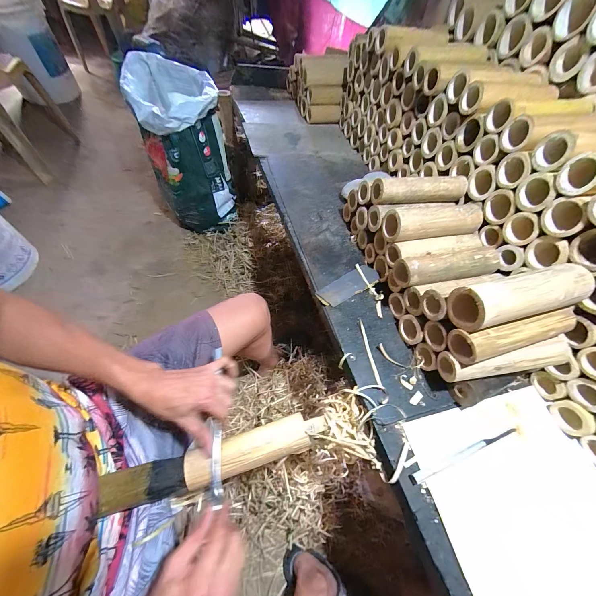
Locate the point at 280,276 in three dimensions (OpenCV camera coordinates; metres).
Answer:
(-0.077, -0.091, 1.093)

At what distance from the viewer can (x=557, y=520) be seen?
21.25 inches

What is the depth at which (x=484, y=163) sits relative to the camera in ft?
1.512

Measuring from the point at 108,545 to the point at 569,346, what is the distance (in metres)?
0.705

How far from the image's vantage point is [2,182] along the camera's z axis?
138.7 cm

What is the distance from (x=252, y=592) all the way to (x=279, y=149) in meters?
1.272

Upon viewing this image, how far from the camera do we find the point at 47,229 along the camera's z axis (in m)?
1.289

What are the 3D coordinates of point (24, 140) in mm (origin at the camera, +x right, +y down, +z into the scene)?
(-1427, -824, 1321)

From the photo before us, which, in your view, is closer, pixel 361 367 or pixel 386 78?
pixel 361 367

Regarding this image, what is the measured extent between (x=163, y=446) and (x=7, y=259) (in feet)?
4.062

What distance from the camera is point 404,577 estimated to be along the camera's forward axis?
694 mm

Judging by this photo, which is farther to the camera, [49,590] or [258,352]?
[258,352]

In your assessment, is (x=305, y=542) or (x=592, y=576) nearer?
(x=592, y=576)

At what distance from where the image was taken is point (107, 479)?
35.6 cm

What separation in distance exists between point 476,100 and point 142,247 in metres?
1.402

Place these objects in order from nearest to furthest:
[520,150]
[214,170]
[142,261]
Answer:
[520,150] → [214,170] → [142,261]

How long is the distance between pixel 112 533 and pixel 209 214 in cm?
116.6

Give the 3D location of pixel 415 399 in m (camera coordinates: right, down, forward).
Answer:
(0.188, 0.162, 0.403)

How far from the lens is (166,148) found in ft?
2.937

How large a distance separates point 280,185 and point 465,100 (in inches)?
17.14

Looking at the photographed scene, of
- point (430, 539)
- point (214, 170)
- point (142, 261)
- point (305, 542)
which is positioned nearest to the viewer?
point (430, 539)

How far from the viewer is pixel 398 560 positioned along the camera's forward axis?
0.709 meters

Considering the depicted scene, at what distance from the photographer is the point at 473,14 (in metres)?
0.590
